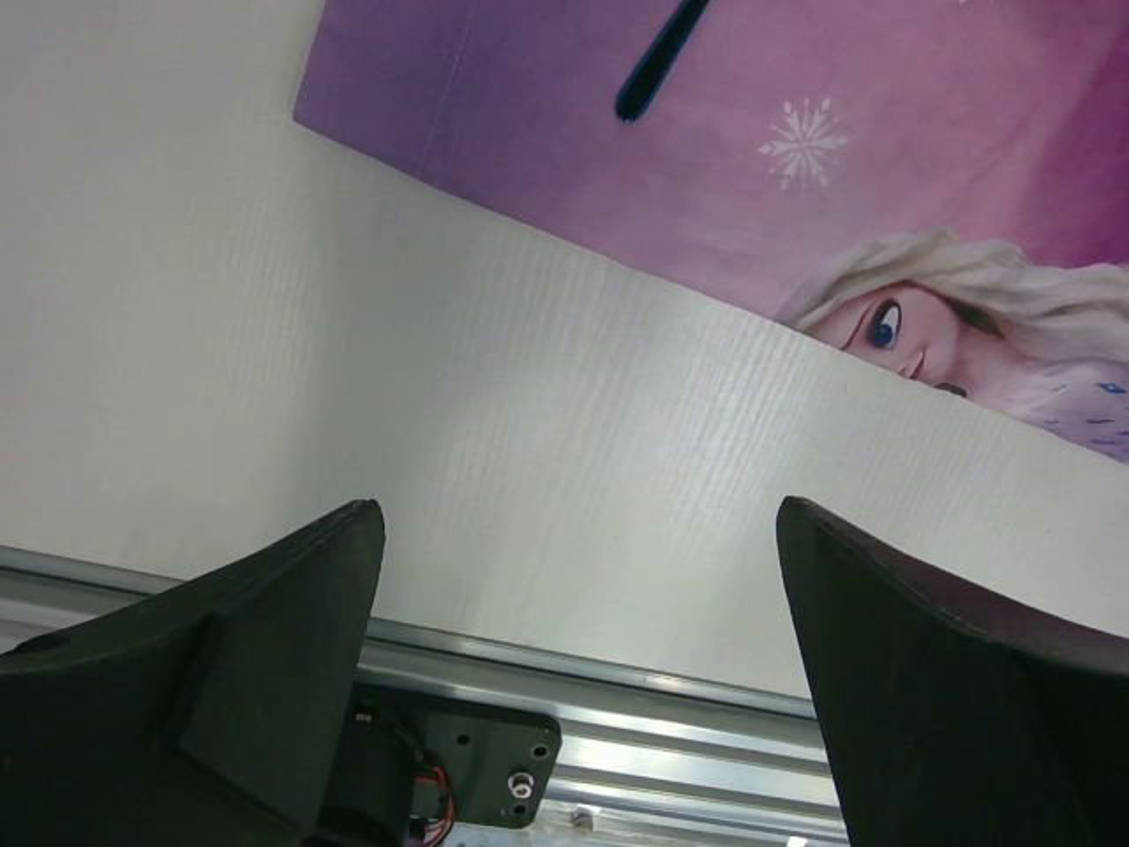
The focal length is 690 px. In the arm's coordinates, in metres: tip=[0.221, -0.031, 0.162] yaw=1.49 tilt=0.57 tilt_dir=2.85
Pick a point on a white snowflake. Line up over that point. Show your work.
White snowflake: pixel (808, 140)
Going straight down, the gripper lands at: (536, 363)
Error right in the image ≈ 0.109 m
Error up in the image ≈ 0.087 m
Image right, in the arm's axes = (cos(yaw), sin(yaw)) = (cos(1.49), sin(1.49)) = (0.081, 0.997)
Image up, in the arm's axes = (-sin(yaw), cos(yaw)) = (-0.997, 0.081)
Move = error right · image right + error up · image up = 0.109 · (0.081, 0.997) + 0.087 · (-0.997, 0.081) = (-0.078, 0.116) m
Goal = tip + move = (0.221, -0.031) + (-0.078, 0.116) = (0.143, 0.085) m
Length of the move = √((-0.078)² + 0.116²) = 0.140 m
Lined up to begin with (within 0.02 m)? 0.140 ≥ 0.02, so no
